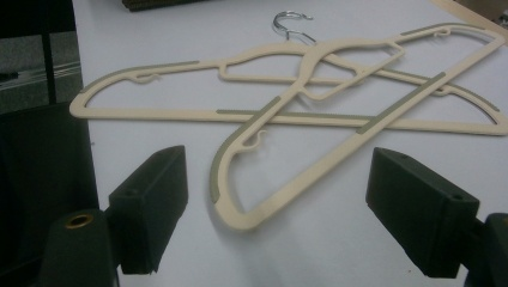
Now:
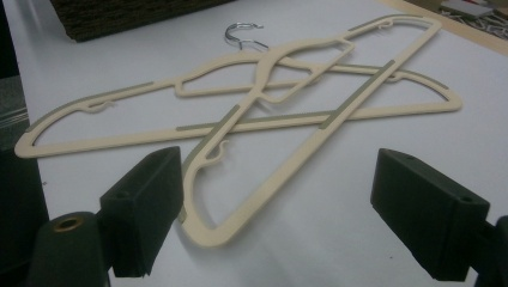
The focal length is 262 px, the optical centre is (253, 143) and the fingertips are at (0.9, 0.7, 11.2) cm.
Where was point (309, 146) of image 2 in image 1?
[345, 148]
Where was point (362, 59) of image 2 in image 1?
[411, 66]
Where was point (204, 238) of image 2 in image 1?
[233, 220]
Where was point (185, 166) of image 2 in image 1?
[222, 149]
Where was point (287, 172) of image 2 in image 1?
[320, 171]
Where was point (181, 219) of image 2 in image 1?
[214, 199]
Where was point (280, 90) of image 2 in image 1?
[323, 87]
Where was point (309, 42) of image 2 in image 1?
[358, 41]
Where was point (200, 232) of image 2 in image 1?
[231, 214]
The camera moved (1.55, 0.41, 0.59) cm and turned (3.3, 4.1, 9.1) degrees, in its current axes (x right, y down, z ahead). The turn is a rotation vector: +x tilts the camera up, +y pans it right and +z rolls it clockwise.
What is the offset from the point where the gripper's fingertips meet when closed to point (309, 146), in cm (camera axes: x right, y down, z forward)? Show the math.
Match in image 1: (345, 148)
Lens distortion: small
With the camera's turn undone = (345, 148) rotated by (-3.3, -4.1, -9.1) degrees = (325, 150)
Shift in x = 325 - 309 = 16 px
Pixels from centre = 325 - 253 = 72 px
Depth = (focal length * move right - pixels from centre * move ahead) / shift = (262 * 1.55 - 72 * 0.59) / 16 = (406.1 - 42.48) / 16 = 363.62 / 16 = 22.7 cm
Right of the camera = (x - centre x) * depth / focal length = (309 - 253) * 22.7 / 262 = 4.9 cm
Down from the camera = (y - centre y) * depth / focal length = (146 - 143) * 22.7 / 262 = 0.3 cm
Offset = (right, down, depth) - fingertips = (4.9, 0.3, 22.7) - (0.9, 0.7, 11.2) = (4.0, -0.4, 11.5) cm
Is that point where the fingertips would close? no
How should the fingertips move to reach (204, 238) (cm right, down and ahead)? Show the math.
Match in image 1: (233, 220)
Lens distortion: small
With the camera's turn undone = (233, 220) rotated by (-3.3, -4.1, -9.1) degrees = (228, 241)
Shift in x = 228 - 204 = 24 px
Pixels from centre = 228 - 253 = -25 px
Depth = (focal length * move right - pixels from centre * move ahead) / shift = (262 * 1.55 - (-25) * 0.59) / 24 = (406.1 - (-14.75)) / 24 = 420.85 / 24 = 17.5 cm
Right of the camera = (x - centre x) * depth / focal length = (204 - 253) * 17.5 / 262 = -3.3 cm
Down from the camera = (y - centre y) * depth / focal length = (238 - 143) * 17.5 / 262 = 6.3 cm
Offset = (right, down, depth) - fingertips = (-3.3, 6.3, 17.5) - (0.9, 0.7, 11.2) = (-4.2, 5.6, 6.3) cm
Is that point where the fingertips would close? no
